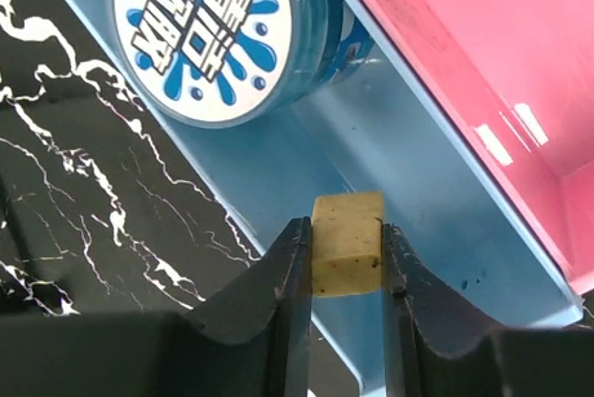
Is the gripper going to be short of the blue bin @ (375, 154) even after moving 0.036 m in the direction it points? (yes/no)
yes
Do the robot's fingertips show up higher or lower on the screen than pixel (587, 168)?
lower
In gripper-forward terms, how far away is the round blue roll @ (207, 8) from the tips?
~4 cm
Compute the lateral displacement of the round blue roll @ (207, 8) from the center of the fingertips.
left by 4 cm
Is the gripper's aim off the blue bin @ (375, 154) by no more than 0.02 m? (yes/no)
no
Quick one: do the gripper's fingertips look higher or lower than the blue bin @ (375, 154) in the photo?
lower
